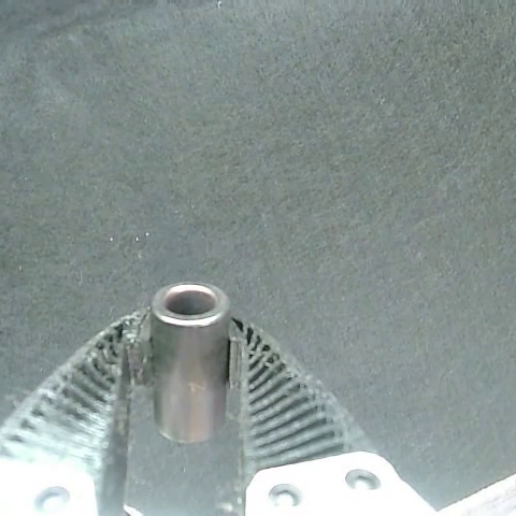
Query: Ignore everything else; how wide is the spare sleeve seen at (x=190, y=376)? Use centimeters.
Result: 2.0 centimeters
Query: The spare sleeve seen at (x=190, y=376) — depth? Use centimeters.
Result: 12.1 centimeters
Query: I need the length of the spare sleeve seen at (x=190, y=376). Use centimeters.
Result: 4.2 centimeters
